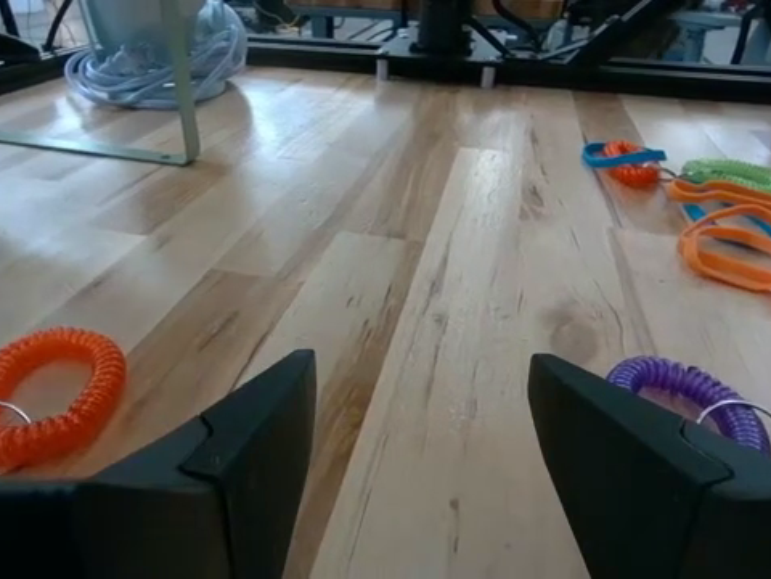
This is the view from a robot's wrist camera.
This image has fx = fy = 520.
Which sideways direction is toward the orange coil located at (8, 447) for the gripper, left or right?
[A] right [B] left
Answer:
B
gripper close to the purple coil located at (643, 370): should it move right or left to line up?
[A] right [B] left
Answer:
A
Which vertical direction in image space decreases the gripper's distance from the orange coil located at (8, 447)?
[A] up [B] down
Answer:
B
